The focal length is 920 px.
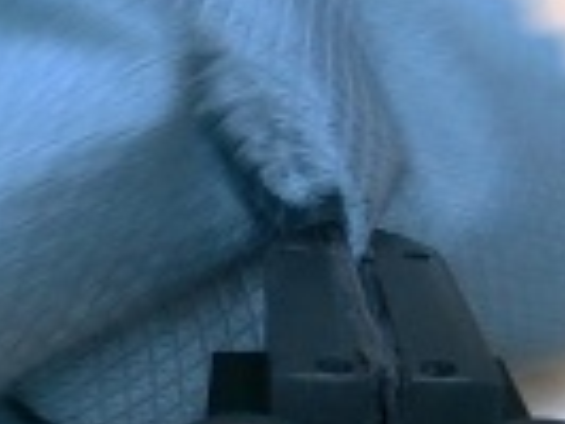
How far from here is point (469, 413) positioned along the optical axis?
0.078m

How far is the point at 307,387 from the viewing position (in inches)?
3.05

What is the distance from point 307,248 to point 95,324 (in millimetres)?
28

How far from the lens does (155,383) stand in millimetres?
115

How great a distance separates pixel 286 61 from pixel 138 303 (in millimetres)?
42

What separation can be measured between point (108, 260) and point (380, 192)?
3.8 centimetres

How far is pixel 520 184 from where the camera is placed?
0.143 meters

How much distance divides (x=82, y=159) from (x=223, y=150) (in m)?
0.020

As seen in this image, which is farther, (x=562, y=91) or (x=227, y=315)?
(x=562, y=91)

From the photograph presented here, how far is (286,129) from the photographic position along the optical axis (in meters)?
0.124

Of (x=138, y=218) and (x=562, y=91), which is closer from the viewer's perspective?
(x=138, y=218)

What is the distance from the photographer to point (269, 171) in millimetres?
122

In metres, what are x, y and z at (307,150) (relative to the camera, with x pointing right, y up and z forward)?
(0.003, 0.008, 0.122)

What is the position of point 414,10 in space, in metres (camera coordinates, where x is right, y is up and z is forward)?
(0.024, 0.037, 0.175)

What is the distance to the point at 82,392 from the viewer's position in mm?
114

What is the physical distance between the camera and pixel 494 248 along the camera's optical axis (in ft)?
0.438

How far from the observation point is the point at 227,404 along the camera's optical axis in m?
0.085

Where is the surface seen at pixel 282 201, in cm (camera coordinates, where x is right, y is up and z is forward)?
(0.0, 0.1, 12.0)

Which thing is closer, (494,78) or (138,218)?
(138,218)

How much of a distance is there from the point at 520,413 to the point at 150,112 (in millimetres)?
61
